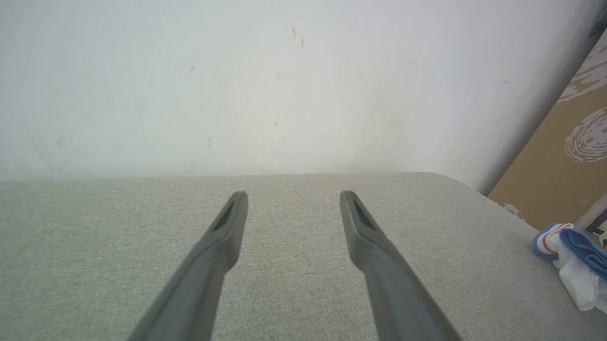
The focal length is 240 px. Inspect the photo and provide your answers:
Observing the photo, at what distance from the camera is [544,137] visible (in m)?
0.712

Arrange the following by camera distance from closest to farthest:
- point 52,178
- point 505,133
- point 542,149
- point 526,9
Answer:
point 52,178, point 526,9, point 542,149, point 505,133

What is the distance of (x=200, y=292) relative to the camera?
0.204 ft

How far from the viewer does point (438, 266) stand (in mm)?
259

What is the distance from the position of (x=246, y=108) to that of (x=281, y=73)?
92 millimetres

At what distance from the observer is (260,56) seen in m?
0.402

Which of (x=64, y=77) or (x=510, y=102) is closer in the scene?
(x=64, y=77)

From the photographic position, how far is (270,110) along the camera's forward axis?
462mm

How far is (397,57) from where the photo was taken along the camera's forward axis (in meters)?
0.499

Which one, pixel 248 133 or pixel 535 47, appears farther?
pixel 535 47

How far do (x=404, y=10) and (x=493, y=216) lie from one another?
16.30 inches

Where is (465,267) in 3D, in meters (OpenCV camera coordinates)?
(0.182, 0.110, 0.267)

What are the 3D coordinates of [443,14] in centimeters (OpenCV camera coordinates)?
(29.2, -32.7, 48.0)

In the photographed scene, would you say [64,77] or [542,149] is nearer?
[64,77]

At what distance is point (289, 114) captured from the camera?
0.482 meters

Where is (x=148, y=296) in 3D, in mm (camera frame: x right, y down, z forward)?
(-112, 91, 170)

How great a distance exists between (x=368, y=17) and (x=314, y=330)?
489 millimetres

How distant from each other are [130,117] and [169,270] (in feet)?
1.011

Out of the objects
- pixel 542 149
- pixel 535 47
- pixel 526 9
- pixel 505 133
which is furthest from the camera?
pixel 505 133

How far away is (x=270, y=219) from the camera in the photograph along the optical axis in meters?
0.274

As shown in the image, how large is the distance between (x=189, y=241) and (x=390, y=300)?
0.685 feet

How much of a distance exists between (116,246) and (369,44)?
50.2cm

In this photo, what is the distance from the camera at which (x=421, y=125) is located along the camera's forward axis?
64.4 centimetres
